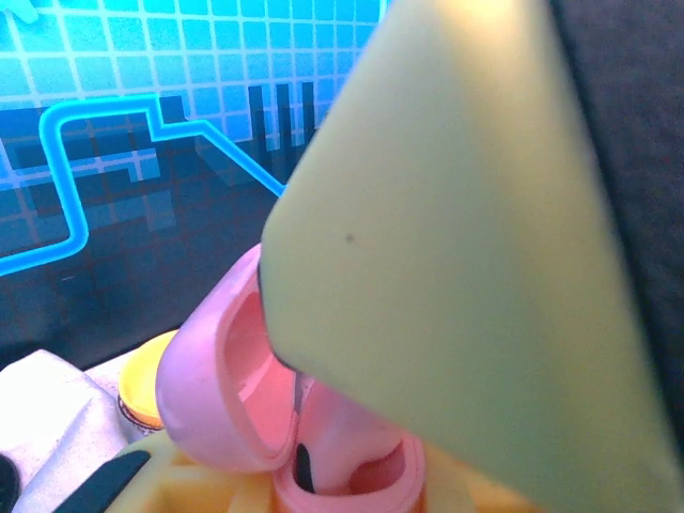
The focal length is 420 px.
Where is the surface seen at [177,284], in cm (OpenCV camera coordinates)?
(-21.4, 3.8, 54.3)

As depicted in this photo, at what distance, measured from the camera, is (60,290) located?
44.7cm

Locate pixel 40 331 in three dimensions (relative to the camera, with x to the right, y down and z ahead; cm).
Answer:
(-32.7, 8.2, 44.6)

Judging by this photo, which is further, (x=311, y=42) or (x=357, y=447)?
(x=311, y=42)

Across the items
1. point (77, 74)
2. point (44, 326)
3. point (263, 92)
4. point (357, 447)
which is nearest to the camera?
point (357, 447)

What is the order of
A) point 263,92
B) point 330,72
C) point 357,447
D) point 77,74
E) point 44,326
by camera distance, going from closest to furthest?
point 357,447 < point 77,74 < point 44,326 < point 263,92 < point 330,72

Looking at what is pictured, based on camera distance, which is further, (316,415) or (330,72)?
(330,72)

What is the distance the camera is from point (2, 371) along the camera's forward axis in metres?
0.407

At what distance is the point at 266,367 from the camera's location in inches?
2.49

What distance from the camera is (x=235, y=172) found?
1.800 feet

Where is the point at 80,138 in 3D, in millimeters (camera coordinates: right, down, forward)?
(-264, -119, 416)

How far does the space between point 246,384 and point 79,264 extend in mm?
482

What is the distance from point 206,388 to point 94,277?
1.630 ft

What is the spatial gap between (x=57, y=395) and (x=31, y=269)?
131 mm

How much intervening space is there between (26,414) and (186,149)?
1.038 feet

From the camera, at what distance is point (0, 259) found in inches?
15.82

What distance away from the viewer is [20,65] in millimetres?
368

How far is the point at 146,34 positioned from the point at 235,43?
103 mm

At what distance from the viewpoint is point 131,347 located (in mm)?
525

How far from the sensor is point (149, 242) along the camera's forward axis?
1.636 feet

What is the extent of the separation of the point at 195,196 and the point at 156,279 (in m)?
0.115

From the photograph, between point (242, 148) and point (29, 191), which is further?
point (242, 148)

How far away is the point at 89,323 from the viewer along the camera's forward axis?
0.480 m
